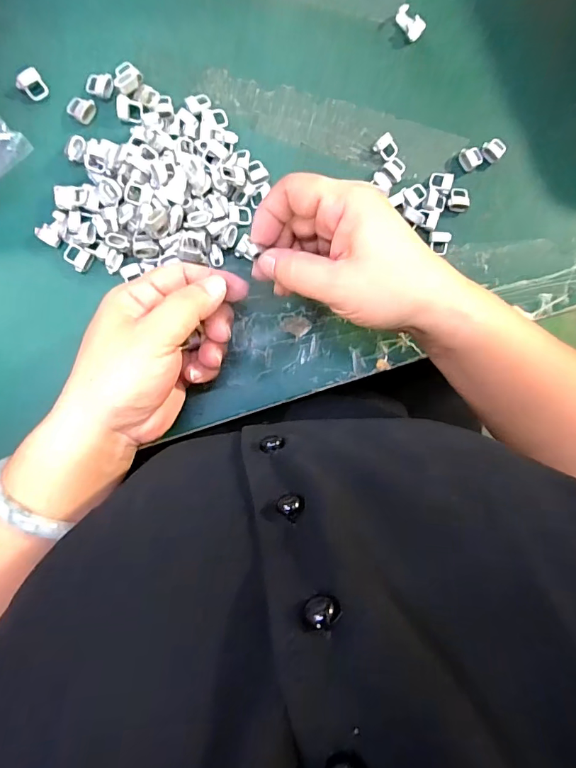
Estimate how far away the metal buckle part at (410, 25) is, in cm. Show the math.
Edges: (397, 10), (420, 36)
True size ≈ 2.6 cm
Size in the image = √((420 - 397)² + (36 - 10)²) = 35 px
Focal length ≈ 440 px
Depth = focal length × true size / size in the image = 440 × 2.6 / 35 = 32.7 cm
